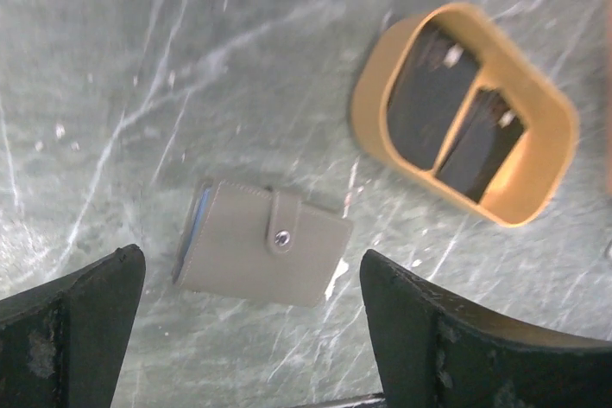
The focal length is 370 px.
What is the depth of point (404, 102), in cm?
24.7
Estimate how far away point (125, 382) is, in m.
0.26
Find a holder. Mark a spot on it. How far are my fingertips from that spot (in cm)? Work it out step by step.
Where the fingertips would meet: pixel (252, 253), depth ~ 14.9 cm
Holder: pixel (261, 245), depth ~ 24.1 cm
Ahead = object depth - fingertip depth = 24.1 - 14.9 = 9.2 cm
Right of the fingertips ~ 0.2 cm
Down from the fingertips ~ 0.5 cm
Distance = sqrt(ahead**2 + right**2 + down**2) = sqrt(9.2**2 + 0.2**2 + 0.5**2) = 9.2 cm
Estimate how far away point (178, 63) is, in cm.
21.3
